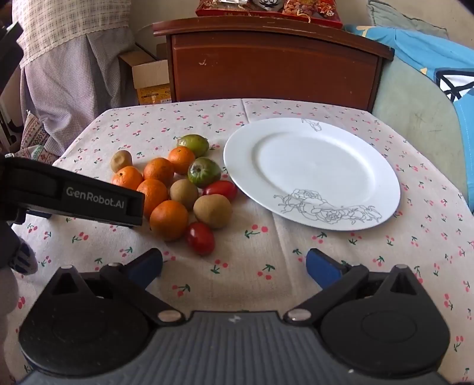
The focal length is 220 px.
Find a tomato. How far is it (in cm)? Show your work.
Location: (200, 237)
Edges: (189, 224), (212, 251)
Apparent span = sqrt((212 - 189)^2 + (251 - 224)^2) = 35 px
Physical span ≈ 2.6 cm
Distance from the camera = focal length * physical span / apparent span = 220 * 2.6 / 35 = 16.3 cm
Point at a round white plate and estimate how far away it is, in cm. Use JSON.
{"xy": [307, 170], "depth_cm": 22.8}
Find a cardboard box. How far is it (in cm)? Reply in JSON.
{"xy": [150, 75], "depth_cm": 48.8}
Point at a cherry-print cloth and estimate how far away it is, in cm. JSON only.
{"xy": [255, 269], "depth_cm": 14.9}
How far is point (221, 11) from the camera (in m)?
0.437
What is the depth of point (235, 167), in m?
0.212
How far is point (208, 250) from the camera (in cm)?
15.3
